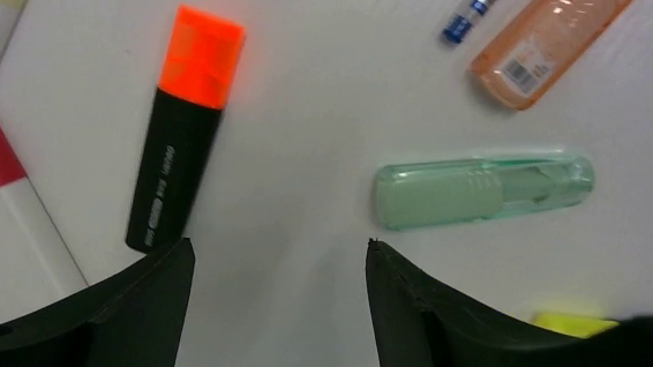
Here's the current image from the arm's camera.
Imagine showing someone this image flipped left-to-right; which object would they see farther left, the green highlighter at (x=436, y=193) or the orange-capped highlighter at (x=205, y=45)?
The green highlighter.

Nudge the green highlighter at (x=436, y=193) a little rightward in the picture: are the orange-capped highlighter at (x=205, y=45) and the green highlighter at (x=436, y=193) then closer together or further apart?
Further apart.

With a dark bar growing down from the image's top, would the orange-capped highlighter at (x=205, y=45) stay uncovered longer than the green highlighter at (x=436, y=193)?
No.

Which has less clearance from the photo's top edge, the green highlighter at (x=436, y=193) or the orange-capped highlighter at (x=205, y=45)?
The orange-capped highlighter.

